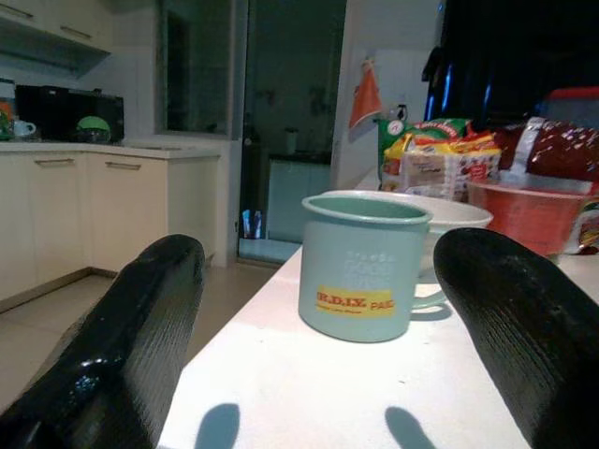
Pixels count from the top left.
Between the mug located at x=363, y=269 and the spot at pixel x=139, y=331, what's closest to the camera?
The spot at pixel x=139, y=331.
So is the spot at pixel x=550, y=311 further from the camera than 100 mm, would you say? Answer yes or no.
No.
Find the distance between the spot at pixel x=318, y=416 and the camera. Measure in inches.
6.7 in.
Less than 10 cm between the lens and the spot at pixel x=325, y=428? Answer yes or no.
No.
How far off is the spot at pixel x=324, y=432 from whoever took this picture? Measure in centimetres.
16.2 cm.
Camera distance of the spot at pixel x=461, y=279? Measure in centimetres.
8.9 cm.
